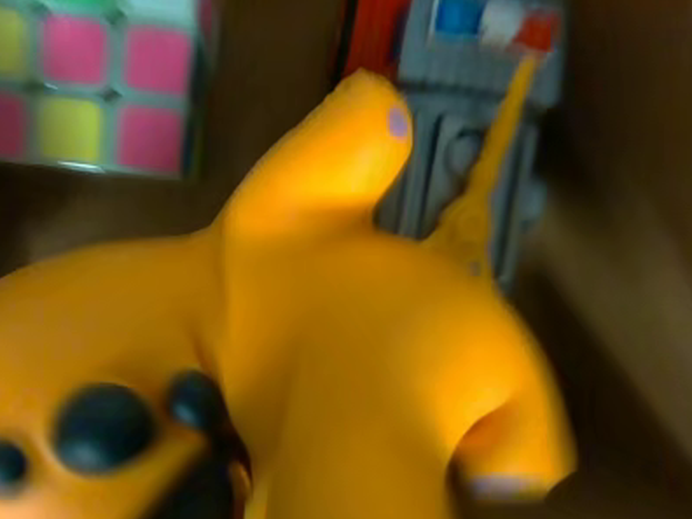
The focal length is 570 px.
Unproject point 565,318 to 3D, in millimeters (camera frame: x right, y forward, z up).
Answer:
(76, 201, -21)

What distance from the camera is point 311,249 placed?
0.318ft

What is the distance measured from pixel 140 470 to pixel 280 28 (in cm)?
16.4

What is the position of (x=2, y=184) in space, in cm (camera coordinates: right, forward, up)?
(-12.2, 19.7, 2.7)

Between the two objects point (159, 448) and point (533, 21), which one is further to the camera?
point (533, 21)

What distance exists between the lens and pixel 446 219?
0.14 m

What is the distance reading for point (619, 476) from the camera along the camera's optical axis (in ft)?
0.57

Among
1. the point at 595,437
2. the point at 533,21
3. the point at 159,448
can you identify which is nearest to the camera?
the point at 159,448

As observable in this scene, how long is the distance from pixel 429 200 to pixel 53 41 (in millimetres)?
101

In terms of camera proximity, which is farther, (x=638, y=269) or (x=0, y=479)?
(x=638, y=269)

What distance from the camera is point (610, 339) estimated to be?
7.01 inches

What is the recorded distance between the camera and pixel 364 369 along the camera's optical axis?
8.2 cm

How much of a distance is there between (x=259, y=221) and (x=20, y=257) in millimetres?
144

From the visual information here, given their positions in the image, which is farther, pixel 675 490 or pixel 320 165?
pixel 675 490

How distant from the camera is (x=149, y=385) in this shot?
3.69 inches

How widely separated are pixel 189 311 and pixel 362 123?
4.5cm

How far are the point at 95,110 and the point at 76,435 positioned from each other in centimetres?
8.6

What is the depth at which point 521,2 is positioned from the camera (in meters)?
0.15

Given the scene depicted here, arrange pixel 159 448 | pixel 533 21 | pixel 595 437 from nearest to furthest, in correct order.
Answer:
pixel 159 448 → pixel 533 21 → pixel 595 437

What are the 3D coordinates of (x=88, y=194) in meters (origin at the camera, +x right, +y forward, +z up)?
(-0.093, 0.201, 0.023)

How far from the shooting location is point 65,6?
0.14 meters

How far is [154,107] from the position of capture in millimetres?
142
